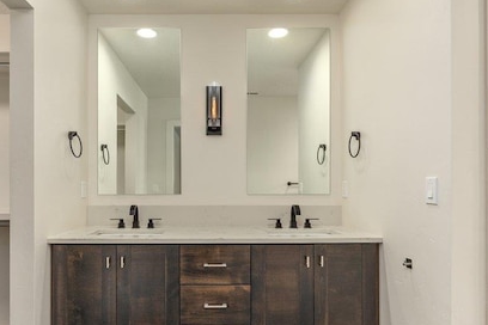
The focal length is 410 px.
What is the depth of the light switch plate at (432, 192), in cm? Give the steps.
Opposite edges: (431, 176), (431, 204)
True size: about 12.2 cm
Size in pixels = 204 - 176 = 28 px
Depth = focal length * true size / size in pixels = 410 * 12.2 / 28 = 178.6 cm
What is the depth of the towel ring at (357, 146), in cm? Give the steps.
Opposite edges: (354, 130), (354, 158)
True size: about 18.2 cm
Size in pixels = 158 - 130 = 28 px
Depth = focal length * true size / size in pixels = 410 * 18.2 / 28 = 266.5 cm
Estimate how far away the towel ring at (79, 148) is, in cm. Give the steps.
Opposite edges: (74, 130), (77, 158)
True size: about 18.4 cm
Size in pixels = sqrt((77 - 74)^2 + (158 - 130)^2) = 28 px
Depth = focal length * true size / size in pixels = 410 * 18.4 / 28 = 269.4 cm
